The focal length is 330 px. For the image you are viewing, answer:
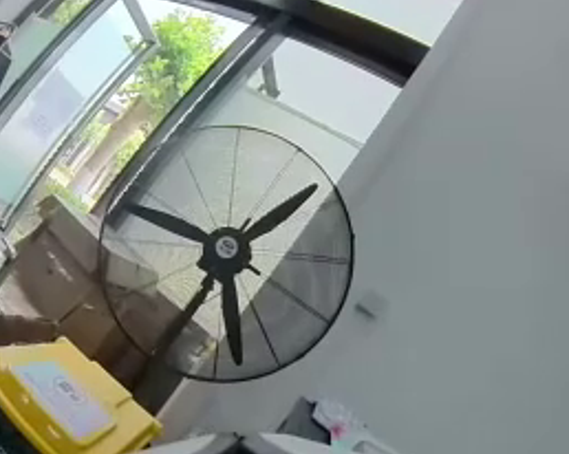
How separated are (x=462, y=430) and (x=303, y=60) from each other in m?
2.208

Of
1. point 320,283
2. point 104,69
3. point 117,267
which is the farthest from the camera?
point 104,69

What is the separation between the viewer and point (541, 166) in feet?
4.516

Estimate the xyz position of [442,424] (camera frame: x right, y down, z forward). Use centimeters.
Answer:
(60.6, 70.6, 106.2)

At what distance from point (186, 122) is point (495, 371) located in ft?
6.394

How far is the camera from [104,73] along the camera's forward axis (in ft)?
9.377

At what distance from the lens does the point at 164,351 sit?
37.33 inches

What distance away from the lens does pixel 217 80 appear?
76.56 inches

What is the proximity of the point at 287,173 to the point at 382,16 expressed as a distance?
5.976 ft

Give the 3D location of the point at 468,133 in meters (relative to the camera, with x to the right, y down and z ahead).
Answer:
(0.830, -0.435, 1.443)

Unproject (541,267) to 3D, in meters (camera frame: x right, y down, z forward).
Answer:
(1.068, 0.135, 1.230)

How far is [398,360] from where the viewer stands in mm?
1152

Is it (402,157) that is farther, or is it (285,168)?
(402,157)

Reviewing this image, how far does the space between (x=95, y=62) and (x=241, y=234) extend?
9.383 feet

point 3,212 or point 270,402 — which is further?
point 3,212

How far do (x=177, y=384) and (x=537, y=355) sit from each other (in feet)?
4.795

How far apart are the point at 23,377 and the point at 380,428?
3.756ft

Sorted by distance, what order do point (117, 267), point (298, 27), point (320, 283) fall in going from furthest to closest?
point (298, 27)
point (117, 267)
point (320, 283)

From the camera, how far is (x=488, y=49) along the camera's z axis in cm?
161.3

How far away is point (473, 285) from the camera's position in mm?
1225

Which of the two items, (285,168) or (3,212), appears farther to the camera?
(3,212)

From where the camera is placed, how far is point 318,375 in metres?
1.149

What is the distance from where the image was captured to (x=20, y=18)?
8.738ft
